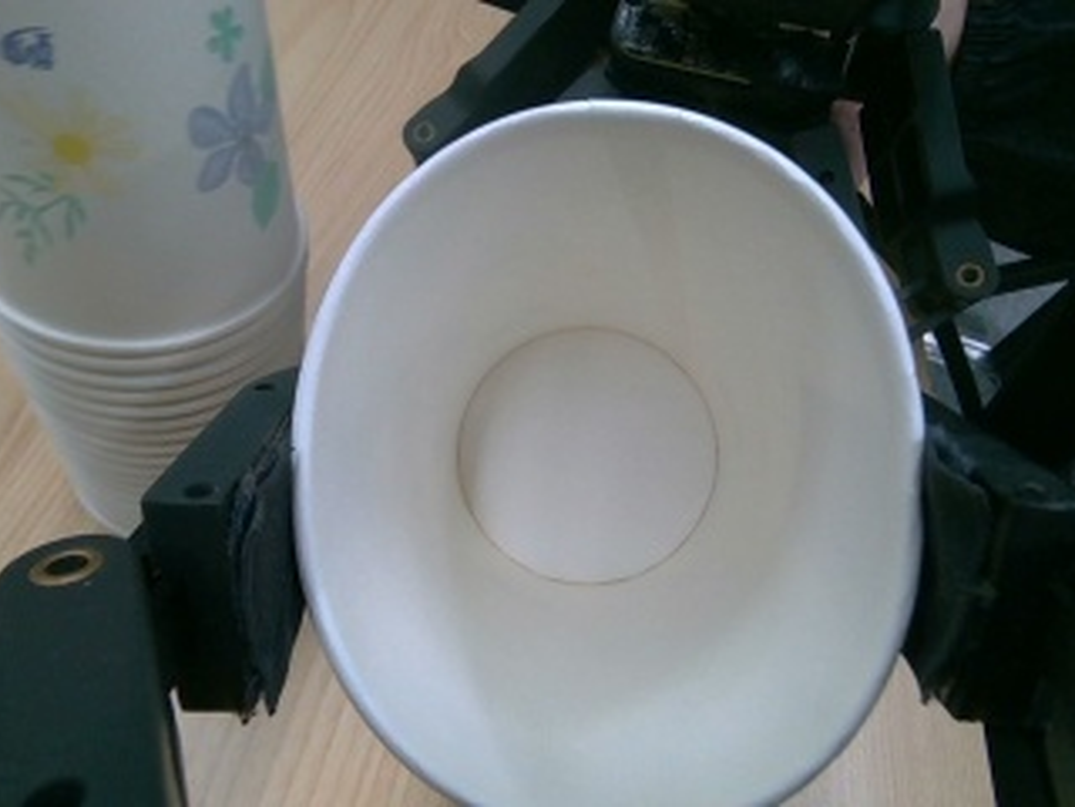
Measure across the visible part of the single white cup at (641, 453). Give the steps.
True size ≈ 6.9 cm
Endpoints: (297, 453), (918, 453)
Apparent size = 918 − 297 = 621 px
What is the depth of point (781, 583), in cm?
9.3
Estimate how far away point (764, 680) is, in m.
0.085
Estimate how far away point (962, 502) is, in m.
0.072
